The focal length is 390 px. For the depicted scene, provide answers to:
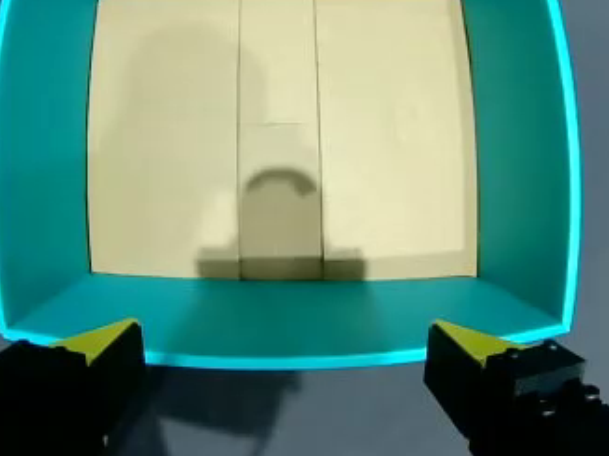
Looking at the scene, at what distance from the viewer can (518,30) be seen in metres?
0.230

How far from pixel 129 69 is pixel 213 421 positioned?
0.345 metres

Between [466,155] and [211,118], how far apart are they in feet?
0.739

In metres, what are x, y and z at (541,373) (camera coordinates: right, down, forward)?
(0.049, 0.032, 0.068)

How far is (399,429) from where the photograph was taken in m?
0.364

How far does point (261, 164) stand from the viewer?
0.322 m

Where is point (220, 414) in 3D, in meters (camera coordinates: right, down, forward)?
(-0.081, 0.187, 0.355)

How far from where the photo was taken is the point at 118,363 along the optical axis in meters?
0.096

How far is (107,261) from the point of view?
326 millimetres

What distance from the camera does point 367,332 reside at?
0.762ft

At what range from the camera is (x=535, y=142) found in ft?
0.771

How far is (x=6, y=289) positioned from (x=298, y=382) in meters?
0.261

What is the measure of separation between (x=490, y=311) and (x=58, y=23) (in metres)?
0.395

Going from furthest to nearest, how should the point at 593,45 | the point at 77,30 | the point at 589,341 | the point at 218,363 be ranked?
the point at 589,341
the point at 593,45
the point at 77,30
the point at 218,363

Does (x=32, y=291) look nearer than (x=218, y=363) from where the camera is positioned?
No

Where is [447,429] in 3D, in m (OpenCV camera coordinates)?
(0.153, 0.221, 0.368)

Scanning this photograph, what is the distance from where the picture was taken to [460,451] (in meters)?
0.373

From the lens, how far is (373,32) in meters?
0.312

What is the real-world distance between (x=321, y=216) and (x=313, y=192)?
2.1cm

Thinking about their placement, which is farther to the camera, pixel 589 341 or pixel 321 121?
pixel 589 341

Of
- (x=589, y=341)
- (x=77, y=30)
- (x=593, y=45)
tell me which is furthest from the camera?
(x=589, y=341)

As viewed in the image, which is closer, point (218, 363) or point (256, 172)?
point (218, 363)

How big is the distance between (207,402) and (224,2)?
1.231 ft
